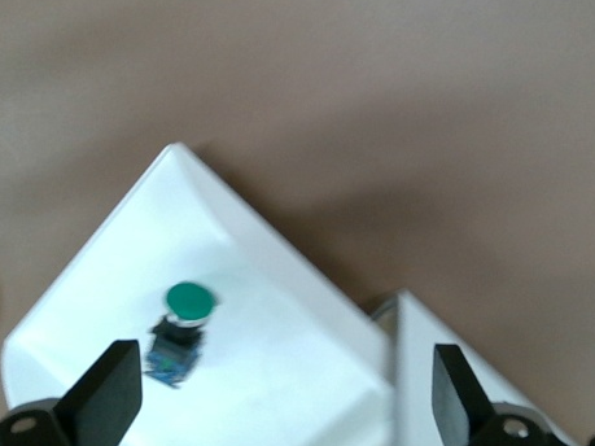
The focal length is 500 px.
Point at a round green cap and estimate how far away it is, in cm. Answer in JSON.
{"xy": [189, 301], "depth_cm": 38.5}
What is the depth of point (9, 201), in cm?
49.6
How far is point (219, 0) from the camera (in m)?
0.413
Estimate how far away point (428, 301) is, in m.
0.459
